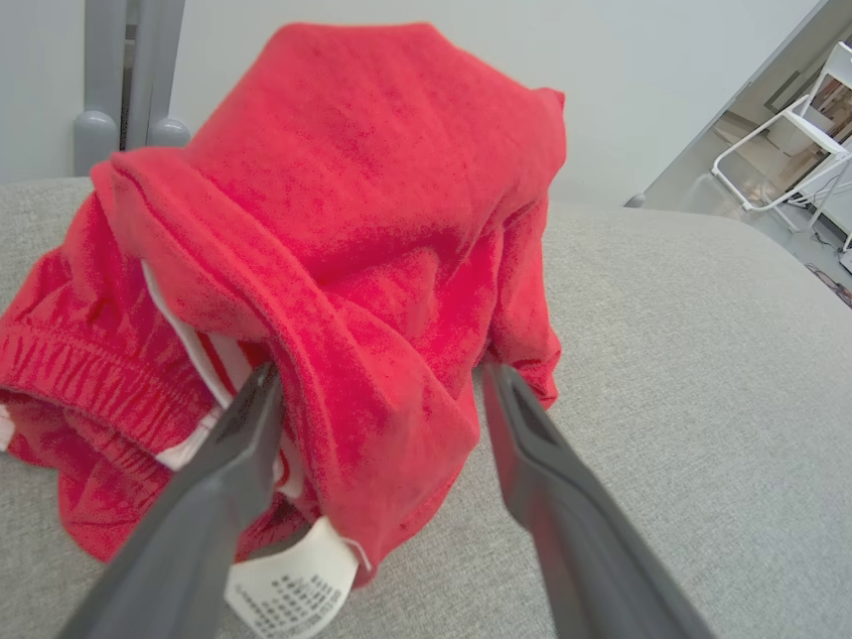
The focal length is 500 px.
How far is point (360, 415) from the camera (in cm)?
10.7
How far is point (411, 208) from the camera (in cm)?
11.6
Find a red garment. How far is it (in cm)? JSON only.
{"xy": [333, 230], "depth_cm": 10.8}
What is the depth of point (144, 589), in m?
0.06
